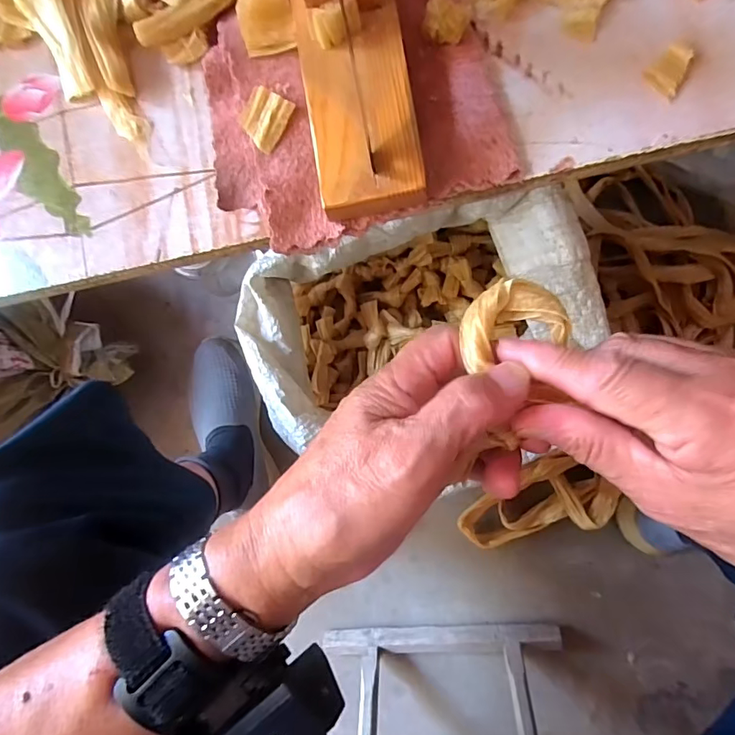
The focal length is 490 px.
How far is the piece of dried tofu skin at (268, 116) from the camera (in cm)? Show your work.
Edge pixels: (281, 95), (254, 145)
Physical size ~ 2.7 cm
Apparent size = sqrt((281 - 254)**2 + (145 - 95)**2) = 57 px
Distance = focal length * physical size / apparent size = 490 * 2.7 / 57 = 23.2 cm
